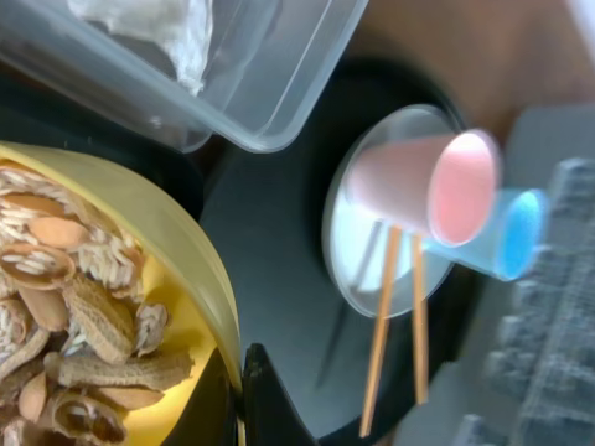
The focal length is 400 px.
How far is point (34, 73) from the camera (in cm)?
19.9
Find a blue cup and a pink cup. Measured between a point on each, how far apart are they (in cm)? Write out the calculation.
Blue cup: pixel (497, 254), depth ≈ 31.2 cm
Pink cup: pixel (423, 181), depth ≈ 25.5 cm
Difference in the image plane ≈ 9.8 cm
Depth difference = 31.2 − 25.5 = 5.7 cm
Straight-line distance = √(difference in the image plane² + depth difference²) = √(9.8² + 5.7²) = 11.3 cm
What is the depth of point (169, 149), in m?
0.243
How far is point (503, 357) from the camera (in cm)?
41.0
